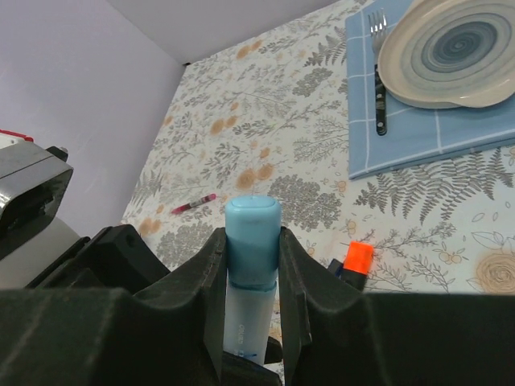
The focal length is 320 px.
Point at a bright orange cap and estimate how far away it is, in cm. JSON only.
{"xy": [358, 260], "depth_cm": 34.3}
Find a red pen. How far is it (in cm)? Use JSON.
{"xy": [210, 197], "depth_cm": 56.7}
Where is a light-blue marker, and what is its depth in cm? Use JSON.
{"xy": [253, 216], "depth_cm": 12.9}
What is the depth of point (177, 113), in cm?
80.3
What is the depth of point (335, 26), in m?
0.556
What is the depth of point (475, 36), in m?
0.367
